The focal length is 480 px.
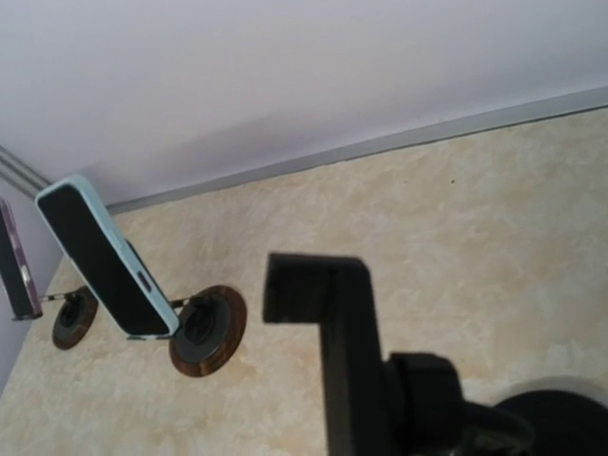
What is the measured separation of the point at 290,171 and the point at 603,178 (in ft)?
1.04

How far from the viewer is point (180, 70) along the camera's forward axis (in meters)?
0.48

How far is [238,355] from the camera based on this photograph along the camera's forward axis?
0.42 meters

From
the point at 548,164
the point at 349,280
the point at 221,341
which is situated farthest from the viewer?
the point at 221,341

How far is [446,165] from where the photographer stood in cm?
40.6

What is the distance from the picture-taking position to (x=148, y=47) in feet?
1.51

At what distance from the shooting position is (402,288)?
1.197ft

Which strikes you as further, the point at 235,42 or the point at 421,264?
the point at 235,42

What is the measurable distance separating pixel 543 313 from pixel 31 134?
68.1 centimetres

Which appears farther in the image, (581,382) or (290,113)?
(290,113)

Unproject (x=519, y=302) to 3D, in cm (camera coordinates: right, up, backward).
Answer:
(14.7, -5.0, -30.6)

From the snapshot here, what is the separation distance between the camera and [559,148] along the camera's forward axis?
351mm

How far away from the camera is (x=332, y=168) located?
0.49m

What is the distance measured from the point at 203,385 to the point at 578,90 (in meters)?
0.43

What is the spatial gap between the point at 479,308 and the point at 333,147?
0.27m

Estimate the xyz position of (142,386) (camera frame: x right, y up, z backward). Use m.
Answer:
(-0.159, -0.160, -0.466)

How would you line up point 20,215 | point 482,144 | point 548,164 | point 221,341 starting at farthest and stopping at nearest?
1. point 20,215
2. point 221,341
3. point 482,144
4. point 548,164

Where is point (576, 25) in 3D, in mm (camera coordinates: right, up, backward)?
(220, 161, -337)

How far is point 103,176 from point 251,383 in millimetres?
448

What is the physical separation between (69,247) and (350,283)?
1.093 ft

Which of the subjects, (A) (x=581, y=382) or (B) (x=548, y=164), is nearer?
(A) (x=581, y=382)

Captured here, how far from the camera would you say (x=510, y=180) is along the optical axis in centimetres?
36.1

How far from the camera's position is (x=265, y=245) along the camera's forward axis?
0.48 meters
